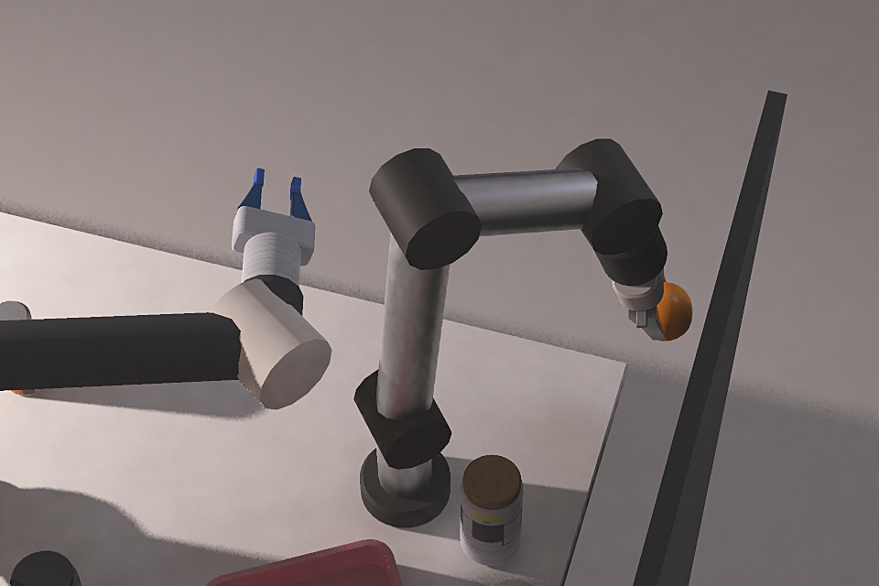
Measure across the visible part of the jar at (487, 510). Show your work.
Real size ≈ 6.8 cm
Opposite edges: (461, 510), (521, 510)
Size in the image = 521 - 461 = 60 px
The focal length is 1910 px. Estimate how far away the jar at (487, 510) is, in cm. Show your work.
Depth = focal length * real size / size in the image = 1910 * 6.8 / 60 = 216.5 cm
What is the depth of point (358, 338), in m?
2.421
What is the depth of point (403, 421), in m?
2.105
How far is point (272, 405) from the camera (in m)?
2.102
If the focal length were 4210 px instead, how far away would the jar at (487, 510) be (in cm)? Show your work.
Depth = focal length * real size / size in the image = 4210 * 6.8 / 60 = 477.1 cm
